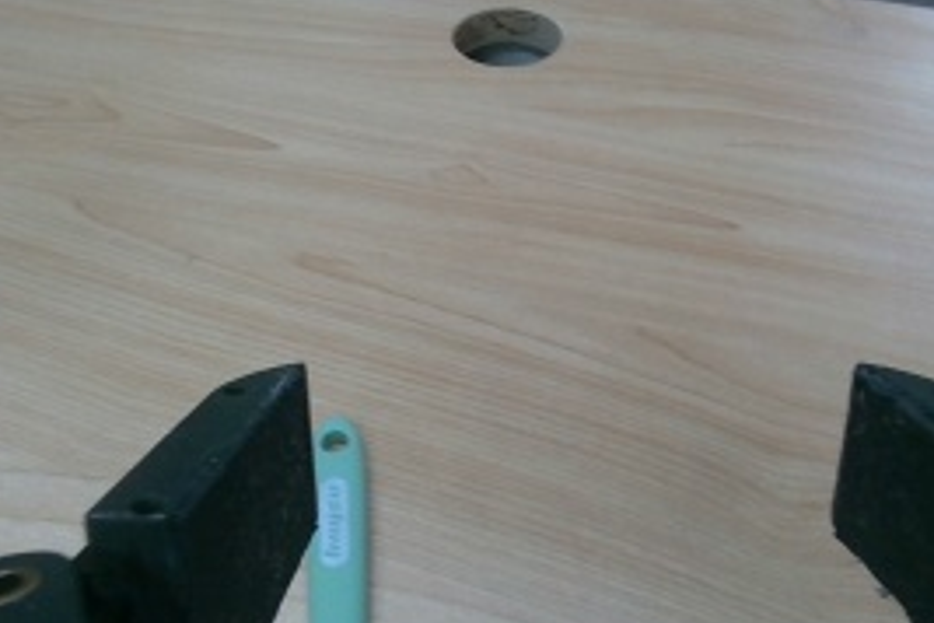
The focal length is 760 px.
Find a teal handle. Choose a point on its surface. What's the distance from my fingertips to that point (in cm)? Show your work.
Where the fingertips would meet: pixel (572, 404), depth ≈ 11.2 cm
Teal handle: pixel (341, 540), depth ≈ 19.2 cm
Ahead = object depth - fingertip depth = 19.2 - 11.2 = 8.0 cm
Right of the fingertips ≈ -5.2 cm
Down from the fingertips ≈ 3.9 cm
Total distance = sqrt(ahead^2 + right^2 + down^2) = sqrt(8.0^2 + (-5.2)^2 + 3.9^2) = 10.3 cm
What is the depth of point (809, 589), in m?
0.190
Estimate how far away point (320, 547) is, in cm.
19.1
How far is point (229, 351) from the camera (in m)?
0.234
